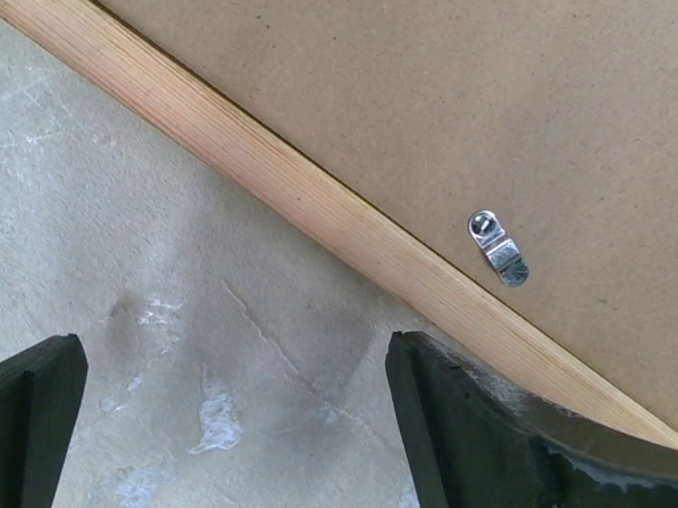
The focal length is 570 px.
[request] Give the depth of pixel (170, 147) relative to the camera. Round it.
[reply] That's 6 inches.
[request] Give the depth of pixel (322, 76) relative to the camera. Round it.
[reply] That's 6 inches.
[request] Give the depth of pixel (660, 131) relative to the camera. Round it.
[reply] That's 6 inches.
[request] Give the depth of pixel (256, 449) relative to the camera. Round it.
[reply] That's 7 inches.
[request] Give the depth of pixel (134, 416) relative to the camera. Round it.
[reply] That's 7 inches.
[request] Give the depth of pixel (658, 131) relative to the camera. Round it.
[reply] That's 6 inches.
